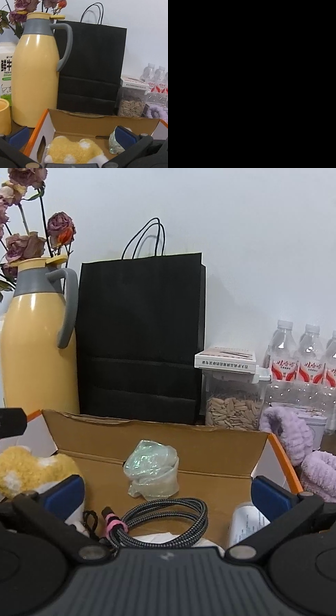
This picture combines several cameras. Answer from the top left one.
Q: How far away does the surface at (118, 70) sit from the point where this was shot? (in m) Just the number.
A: 0.454
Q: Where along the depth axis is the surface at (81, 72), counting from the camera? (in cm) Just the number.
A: 47.0
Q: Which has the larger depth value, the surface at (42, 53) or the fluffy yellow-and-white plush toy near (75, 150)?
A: surface at (42, 53)
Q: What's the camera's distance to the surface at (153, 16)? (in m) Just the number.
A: 0.516
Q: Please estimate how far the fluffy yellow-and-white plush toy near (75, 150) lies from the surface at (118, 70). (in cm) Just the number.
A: 32.8
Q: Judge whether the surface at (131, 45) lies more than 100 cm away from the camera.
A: no
